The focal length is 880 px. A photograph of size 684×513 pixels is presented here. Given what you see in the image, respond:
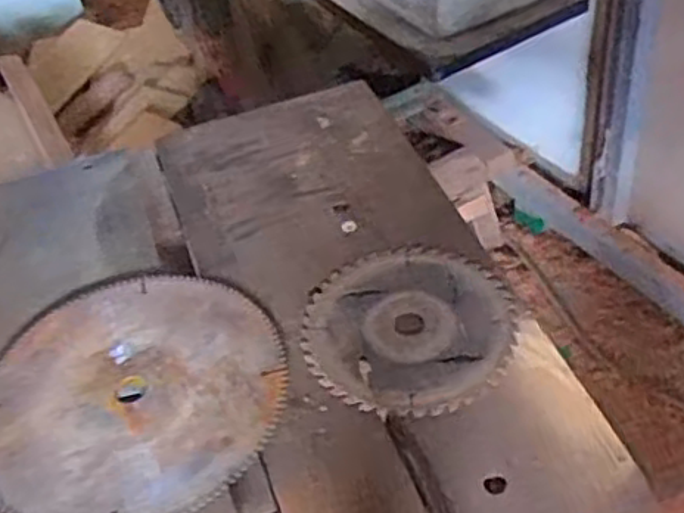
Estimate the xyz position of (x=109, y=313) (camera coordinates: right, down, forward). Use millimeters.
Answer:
(-198, 48, 760)

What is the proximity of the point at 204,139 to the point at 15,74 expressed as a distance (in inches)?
43.32

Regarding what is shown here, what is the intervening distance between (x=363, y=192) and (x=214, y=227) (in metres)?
0.15

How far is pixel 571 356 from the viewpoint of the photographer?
157.2 centimetres

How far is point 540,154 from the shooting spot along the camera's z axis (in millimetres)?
1791

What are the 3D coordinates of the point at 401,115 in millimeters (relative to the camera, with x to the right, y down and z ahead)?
(110, -260, 1614)

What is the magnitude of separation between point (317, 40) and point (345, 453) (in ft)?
2.84

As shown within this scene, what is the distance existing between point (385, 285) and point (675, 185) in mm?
1079

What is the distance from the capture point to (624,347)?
5.141 feet

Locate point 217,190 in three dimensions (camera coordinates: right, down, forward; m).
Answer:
(-0.121, -0.064, 0.858)

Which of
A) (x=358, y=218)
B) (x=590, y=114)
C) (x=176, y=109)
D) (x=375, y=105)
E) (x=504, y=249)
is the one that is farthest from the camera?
(x=176, y=109)

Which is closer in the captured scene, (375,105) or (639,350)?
(375,105)

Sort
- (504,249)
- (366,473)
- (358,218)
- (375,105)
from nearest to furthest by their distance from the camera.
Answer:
1. (366,473)
2. (358,218)
3. (375,105)
4. (504,249)

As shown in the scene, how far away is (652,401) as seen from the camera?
1.48 m

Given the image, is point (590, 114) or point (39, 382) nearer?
point (39, 382)

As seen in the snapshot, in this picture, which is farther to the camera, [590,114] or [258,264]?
[590,114]

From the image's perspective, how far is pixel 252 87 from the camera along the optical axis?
6.291ft

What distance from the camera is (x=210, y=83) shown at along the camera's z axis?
74.11 inches

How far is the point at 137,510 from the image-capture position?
62.5 cm

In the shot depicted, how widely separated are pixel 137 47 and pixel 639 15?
1259 millimetres

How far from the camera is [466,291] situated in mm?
739

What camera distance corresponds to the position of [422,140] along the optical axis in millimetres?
1967

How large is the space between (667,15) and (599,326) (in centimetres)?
59.5
